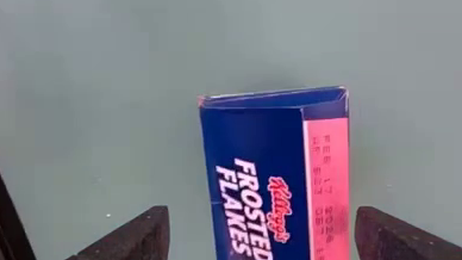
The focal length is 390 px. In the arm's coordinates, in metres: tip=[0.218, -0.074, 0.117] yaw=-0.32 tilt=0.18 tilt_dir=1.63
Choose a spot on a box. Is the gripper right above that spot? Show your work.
Box: at (276, 132)
Spot straight below the gripper: (264, 220)
Gap right in the image ≈ 0.003 m
Gap up in the image ≈ 0.025 m
Image right, in the arm's axes = (cos(yaw), sin(yaw)) = (cos(-0.32), sin(-0.32)) = (0.949, -0.315)
Image up, in the arm's axes = (-sin(yaw), cos(yaw)) = (0.315, 0.949)
Move = gap right × image right + gap up × image up = 0.003 × (0.949, -0.315) + 0.025 × (0.315, 0.949) = (0.011, 0.023) m
New position = tip + move = (0.218, -0.074) + (0.011, 0.023) = (0.229, -0.051) m
Distance to move = √(0.011² + 0.023²) = 0.025 m
Lined up (within 0.02 m)? 0.025 ≥ 0.02, so no
